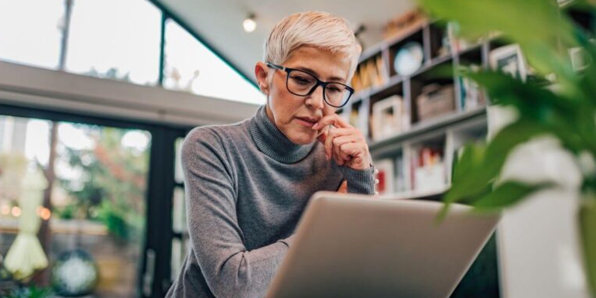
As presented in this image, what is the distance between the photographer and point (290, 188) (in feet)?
3.83

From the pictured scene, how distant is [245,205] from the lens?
111 centimetres

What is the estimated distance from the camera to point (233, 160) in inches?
44.0

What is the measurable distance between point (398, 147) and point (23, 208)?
2.85 metres

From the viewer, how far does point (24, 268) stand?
3.82m

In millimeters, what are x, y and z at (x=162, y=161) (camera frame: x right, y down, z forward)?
(-1164, 107, 4419)

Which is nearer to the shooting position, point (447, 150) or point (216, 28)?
point (447, 150)

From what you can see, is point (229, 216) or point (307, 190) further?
point (307, 190)

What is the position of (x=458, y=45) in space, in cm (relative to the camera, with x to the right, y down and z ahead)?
(98, -63, 313)

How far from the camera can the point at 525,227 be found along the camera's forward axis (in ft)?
7.64

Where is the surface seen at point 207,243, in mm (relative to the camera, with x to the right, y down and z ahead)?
(-157, 164, 892)

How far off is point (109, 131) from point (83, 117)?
0.76ft

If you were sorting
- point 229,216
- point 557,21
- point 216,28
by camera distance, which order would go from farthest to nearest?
1. point 216,28
2. point 229,216
3. point 557,21

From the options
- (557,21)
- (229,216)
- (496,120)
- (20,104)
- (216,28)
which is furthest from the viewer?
(216,28)

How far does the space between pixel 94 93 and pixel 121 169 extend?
653 mm

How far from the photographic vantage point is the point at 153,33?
482cm

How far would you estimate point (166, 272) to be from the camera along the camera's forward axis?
424 cm

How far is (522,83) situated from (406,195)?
9.98 feet

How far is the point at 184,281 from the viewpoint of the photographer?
1.06m

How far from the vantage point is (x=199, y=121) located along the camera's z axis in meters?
4.66

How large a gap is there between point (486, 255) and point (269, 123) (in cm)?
181

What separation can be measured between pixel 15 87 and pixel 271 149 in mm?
3379
